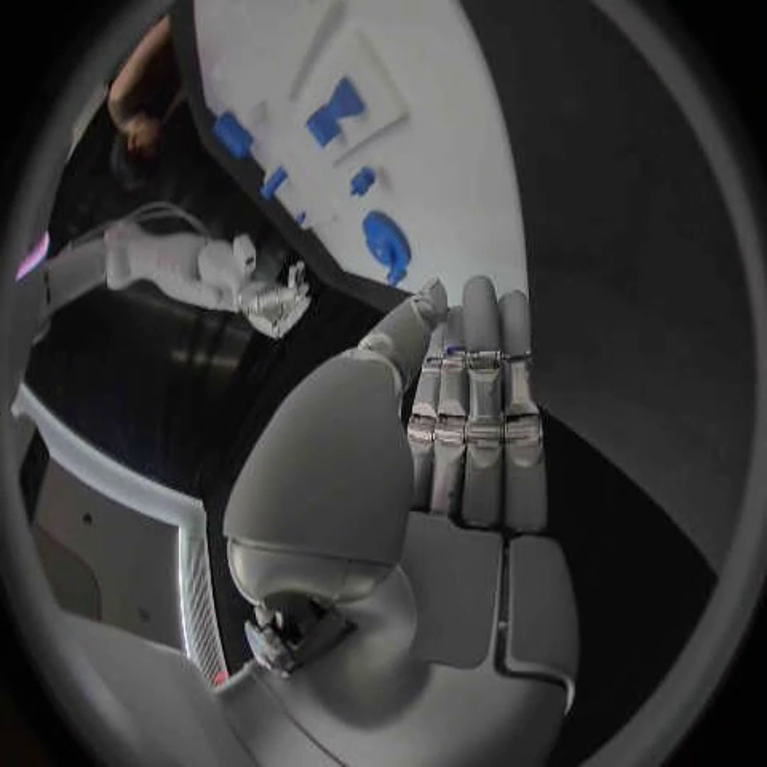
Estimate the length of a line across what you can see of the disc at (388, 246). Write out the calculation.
Actual span ≈ 6.1 cm
Edge pixels: (368, 214), (405, 272)
Apparent span = √((405 - 368)² + (272 - 214)²) = 69 px
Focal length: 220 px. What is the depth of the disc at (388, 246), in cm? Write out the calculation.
Distance from the camera = focal length · actual span / apparent span = 220 · 6.1 / 69 = 19.4 cm
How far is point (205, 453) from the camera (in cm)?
128.5
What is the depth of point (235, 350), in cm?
119.8
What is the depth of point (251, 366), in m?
1.309
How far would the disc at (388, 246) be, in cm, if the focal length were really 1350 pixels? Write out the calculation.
Distance from the camera = focal length · actual span / apparent span = 1350 · 6.1 / 69 = 119.3 cm
